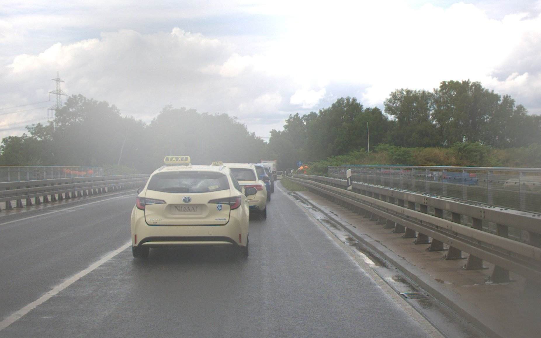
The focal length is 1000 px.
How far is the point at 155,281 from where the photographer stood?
12.5 m

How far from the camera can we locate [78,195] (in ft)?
129

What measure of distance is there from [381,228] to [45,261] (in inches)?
331

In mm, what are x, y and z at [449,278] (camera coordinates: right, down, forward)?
(2171, 1317, 12162)

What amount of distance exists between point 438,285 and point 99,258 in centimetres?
583

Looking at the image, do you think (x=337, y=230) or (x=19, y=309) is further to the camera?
(x=337, y=230)

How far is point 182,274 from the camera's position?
44.9ft

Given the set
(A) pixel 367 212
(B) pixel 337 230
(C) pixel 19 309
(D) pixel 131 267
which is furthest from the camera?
(A) pixel 367 212

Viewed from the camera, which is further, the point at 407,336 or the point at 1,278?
the point at 1,278

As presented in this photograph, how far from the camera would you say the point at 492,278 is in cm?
1190

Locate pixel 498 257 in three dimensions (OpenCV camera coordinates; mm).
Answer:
(2374, 921, 10438)

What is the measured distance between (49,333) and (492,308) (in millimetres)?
4190

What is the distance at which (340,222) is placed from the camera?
973 inches

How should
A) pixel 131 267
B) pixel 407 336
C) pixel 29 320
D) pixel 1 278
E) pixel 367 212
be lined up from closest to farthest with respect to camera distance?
pixel 407 336, pixel 29 320, pixel 1 278, pixel 131 267, pixel 367 212

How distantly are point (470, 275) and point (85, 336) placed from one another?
553cm

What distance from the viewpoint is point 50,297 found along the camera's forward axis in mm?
10963

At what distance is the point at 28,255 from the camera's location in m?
16.0

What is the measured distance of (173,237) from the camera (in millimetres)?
14117

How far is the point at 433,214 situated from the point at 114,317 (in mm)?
8126

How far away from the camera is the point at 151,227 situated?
14.2 meters

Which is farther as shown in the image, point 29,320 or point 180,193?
point 180,193

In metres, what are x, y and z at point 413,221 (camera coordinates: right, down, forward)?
(2.39, 0.87, 16.69)

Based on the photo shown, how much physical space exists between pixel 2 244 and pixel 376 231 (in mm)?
7265
